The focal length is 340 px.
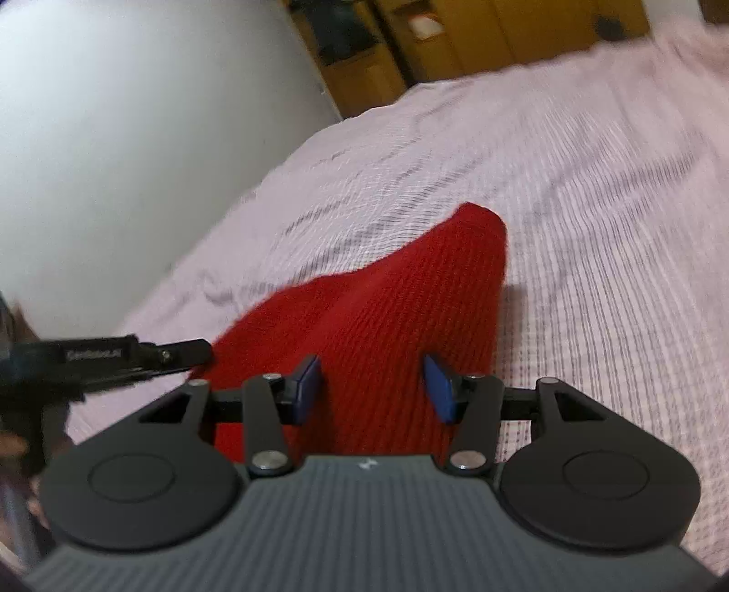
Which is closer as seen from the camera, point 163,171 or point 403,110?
point 403,110

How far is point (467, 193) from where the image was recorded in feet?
1.47

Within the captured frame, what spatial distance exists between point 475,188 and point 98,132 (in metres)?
2.01

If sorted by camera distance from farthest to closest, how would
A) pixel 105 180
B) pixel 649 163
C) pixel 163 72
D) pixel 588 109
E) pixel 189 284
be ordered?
pixel 163 72, pixel 105 180, pixel 189 284, pixel 588 109, pixel 649 163

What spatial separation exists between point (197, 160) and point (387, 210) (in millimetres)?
1954

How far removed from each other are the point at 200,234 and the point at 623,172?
2.13 metres

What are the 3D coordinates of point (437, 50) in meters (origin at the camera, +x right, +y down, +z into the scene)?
(0.544, -1.850, 2.208)

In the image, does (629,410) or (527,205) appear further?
(527,205)

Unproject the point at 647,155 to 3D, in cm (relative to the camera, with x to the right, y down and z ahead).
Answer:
(37.0, -16.9, 31.2)

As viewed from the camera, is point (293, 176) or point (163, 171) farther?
point (163, 171)

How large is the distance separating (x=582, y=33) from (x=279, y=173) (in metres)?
2.31

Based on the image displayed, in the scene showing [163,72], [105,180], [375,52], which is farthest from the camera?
[375,52]

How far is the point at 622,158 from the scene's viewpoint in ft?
1.09

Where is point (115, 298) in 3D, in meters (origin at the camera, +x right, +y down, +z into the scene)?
(-1.340, 0.084, 1.437)

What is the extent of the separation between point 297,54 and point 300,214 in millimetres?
3085

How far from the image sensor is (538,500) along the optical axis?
0.04m

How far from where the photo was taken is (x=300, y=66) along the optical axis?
9.373 ft

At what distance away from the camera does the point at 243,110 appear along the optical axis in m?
2.26

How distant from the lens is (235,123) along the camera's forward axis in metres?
2.19

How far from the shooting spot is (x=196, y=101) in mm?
1898

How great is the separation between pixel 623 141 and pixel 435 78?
2530mm

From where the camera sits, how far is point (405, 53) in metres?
2.59

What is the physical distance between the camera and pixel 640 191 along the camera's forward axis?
285 mm
